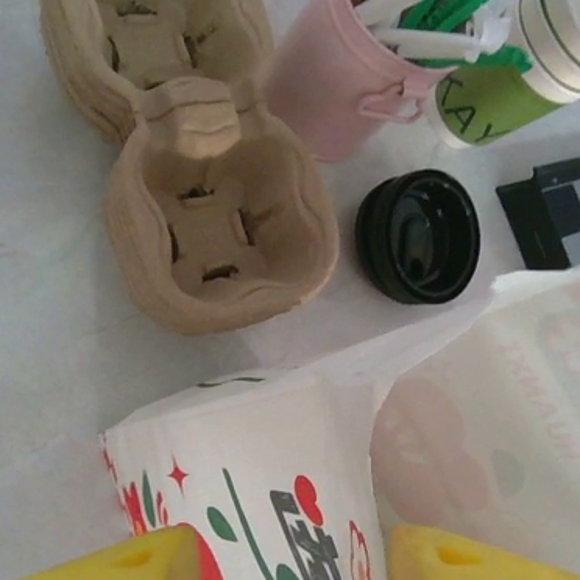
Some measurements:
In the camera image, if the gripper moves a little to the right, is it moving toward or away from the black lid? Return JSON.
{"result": "toward"}
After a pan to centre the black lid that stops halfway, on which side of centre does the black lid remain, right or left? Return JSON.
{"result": "right"}
